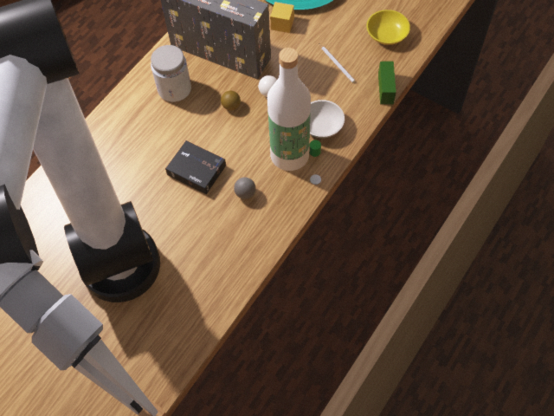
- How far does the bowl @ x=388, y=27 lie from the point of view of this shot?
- 5.3 feet
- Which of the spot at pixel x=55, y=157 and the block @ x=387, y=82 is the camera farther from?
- the block @ x=387, y=82
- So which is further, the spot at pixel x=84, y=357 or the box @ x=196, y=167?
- the box @ x=196, y=167
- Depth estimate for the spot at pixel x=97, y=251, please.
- 4.0 feet
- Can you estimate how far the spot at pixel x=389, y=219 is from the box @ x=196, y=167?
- 2.8 feet
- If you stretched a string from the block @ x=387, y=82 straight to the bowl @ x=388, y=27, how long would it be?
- 0.6 feet
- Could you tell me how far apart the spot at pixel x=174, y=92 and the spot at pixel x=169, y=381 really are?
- 1.9 feet
